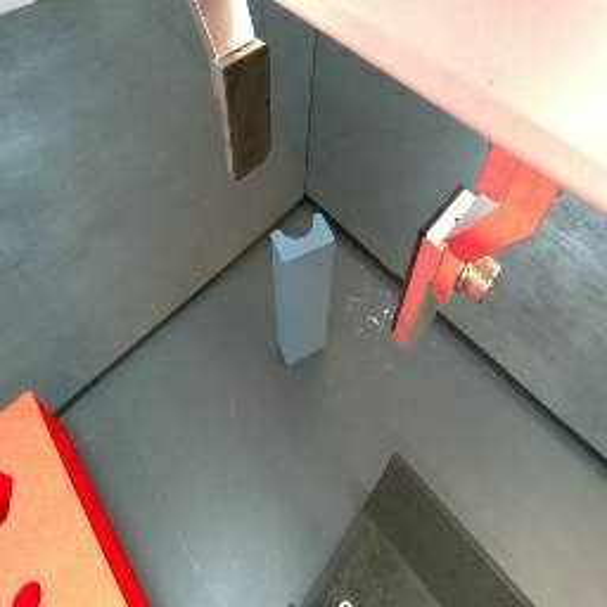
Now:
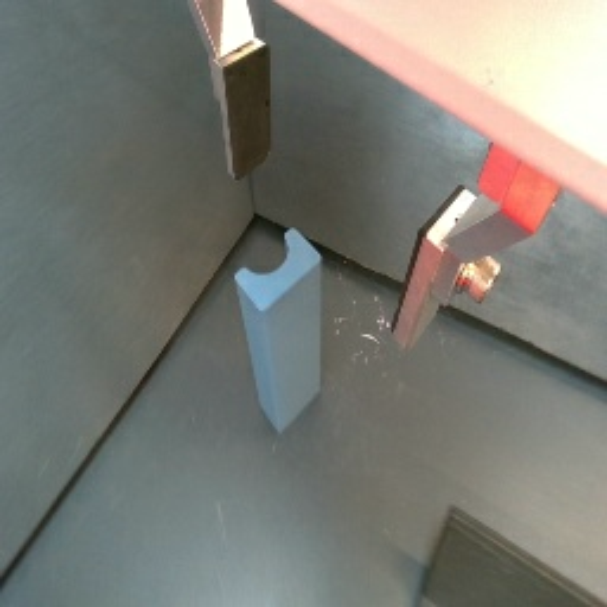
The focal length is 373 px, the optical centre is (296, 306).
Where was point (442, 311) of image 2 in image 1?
[438, 318]
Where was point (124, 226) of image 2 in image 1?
[203, 175]
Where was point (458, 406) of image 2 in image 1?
[431, 396]
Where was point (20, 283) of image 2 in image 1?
[127, 194]
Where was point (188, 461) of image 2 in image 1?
[217, 361]
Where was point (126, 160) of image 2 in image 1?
[214, 125]
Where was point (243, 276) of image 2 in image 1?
[276, 235]
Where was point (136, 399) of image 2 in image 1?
[189, 306]
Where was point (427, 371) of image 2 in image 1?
[414, 362]
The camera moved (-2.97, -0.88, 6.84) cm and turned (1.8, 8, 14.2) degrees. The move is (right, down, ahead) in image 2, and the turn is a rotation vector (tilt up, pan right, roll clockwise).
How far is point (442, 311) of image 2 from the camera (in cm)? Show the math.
Same point in image 1: (438, 318)
Lens distortion: small
Without the rotation = (438, 318) rotated by (-1.8, -8, -14.2) degrees = (382, 301)
Shift in x = 382 - 442 = -60 px
Pixels from centre = 382 - 296 = 86 px
Depth = (focal length × move right - pixels from centre × move ahead) / shift = (373 × (-2.97) - 86 × 6.84) / (-60) = (-1107.81 - 588.24) / (-60) = -1696.05 / (-60) = 28.3 cm
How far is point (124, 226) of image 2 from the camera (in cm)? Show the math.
Same point in image 1: (203, 175)
Lens distortion: small, but non-square pixels can throw off triangulation
Depth ≈ 26.5 cm
